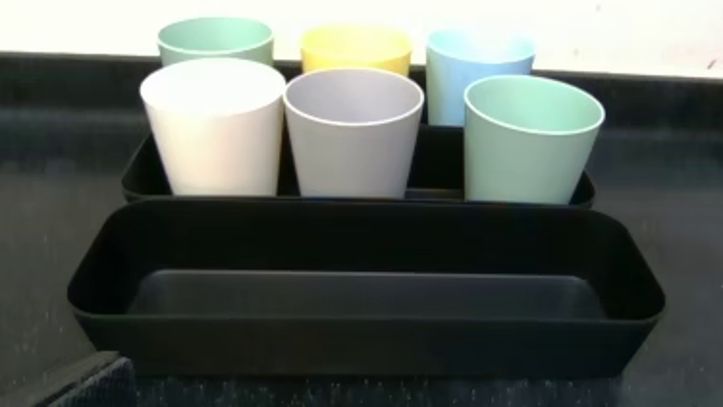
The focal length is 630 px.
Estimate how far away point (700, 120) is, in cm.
51.1
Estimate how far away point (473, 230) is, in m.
0.335
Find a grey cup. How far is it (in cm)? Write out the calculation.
Position in the image: (351, 105)
Endpoints: (290, 134), (415, 134)
Apparent size = 415 - 290 = 125 px
Actual size ≈ 6.6 cm
Depth = focal length × actual size / apparent size = 630 × 6.6 / 125 = 33.3 cm
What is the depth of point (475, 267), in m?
0.348
